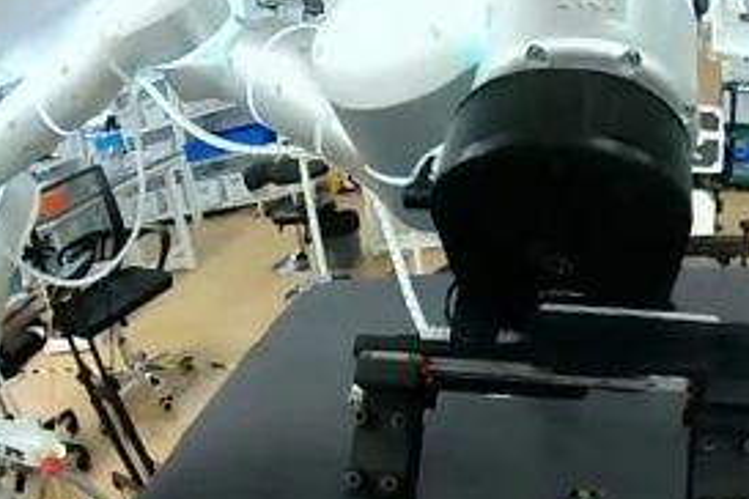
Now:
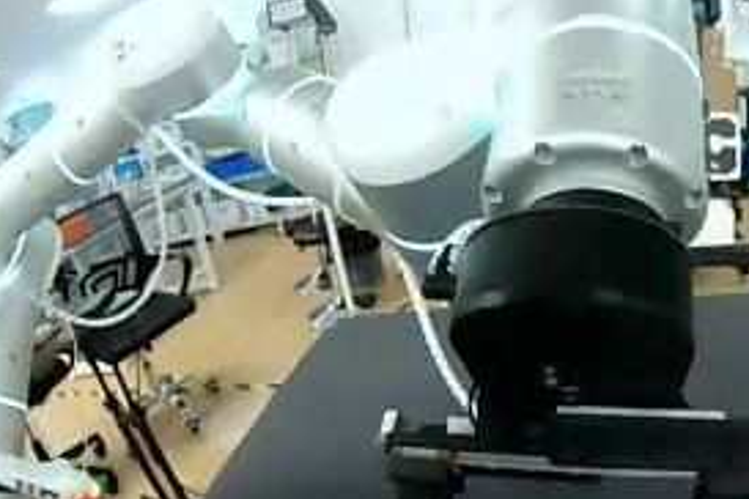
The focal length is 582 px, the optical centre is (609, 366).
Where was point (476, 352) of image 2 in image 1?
[455, 228]
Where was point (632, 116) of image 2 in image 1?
[627, 27]
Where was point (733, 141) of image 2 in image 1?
[716, 134]
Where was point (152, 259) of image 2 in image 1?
[130, 231]
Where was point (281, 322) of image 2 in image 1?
[257, 301]
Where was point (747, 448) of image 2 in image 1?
[744, 354]
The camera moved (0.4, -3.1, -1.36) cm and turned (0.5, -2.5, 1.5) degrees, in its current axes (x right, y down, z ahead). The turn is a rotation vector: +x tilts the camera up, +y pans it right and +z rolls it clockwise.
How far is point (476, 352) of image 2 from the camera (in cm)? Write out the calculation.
Match in image 1: (455, 228)
Lens distortion: small
Corrected for the turn = (455, 228) rotated by (-0.5, 2.5, -1.5) degrees = (479, 238)
Disparity in y = 238 - 352 = -114 px
Pixels from centre = 238 - 366 = -128 px
Depth = (focal length * move down - pixels from centre * move ahead) / disparity = (582 * (-3.1) - (-128) * (-1.36)) / (-114) = (-1804.2 - 174.08) / (-114) = -1978.28 / (-114) = 17.4 cm
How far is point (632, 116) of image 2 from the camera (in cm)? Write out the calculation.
Match in image 1: (627, 27)
Lens distortion: too large to triangulate
Estimated depth ≈ 20.1 cm
